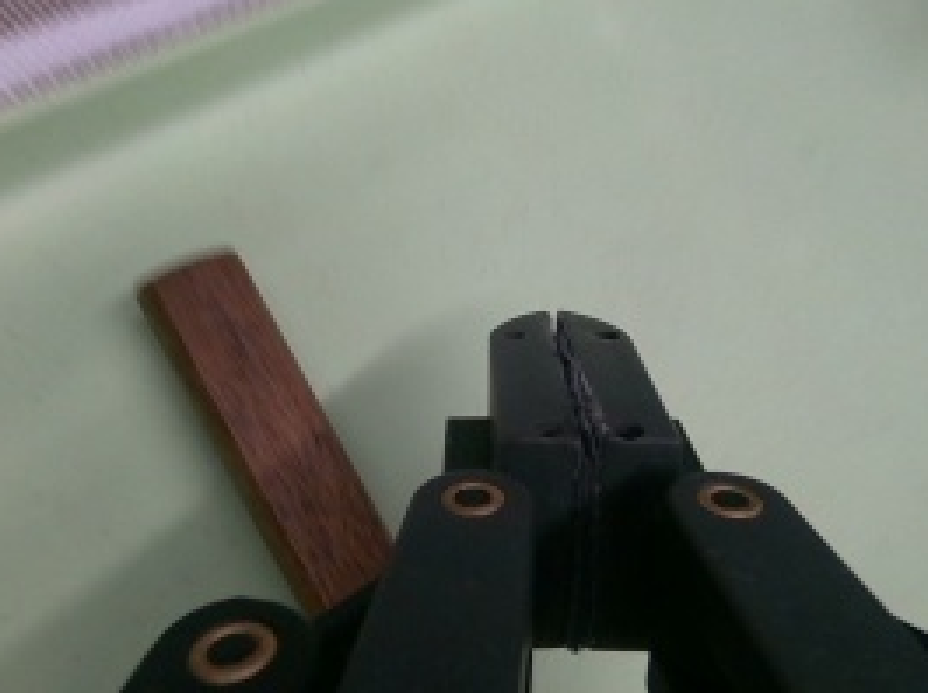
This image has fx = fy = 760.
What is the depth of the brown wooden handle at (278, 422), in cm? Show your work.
Actual size ≈ 1.5 cm
Opposite edges: (223, 452), (316, 402)
Apparent size = √((316 − 223)² + (452 − 402)²) = 106 px
Depth = focal length × actual size ÷ apparent size = 760 × 1.5 ÷ 106 = 10.8 cm
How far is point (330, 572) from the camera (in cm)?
10.2
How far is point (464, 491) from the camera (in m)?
0.073
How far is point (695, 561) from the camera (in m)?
0.064
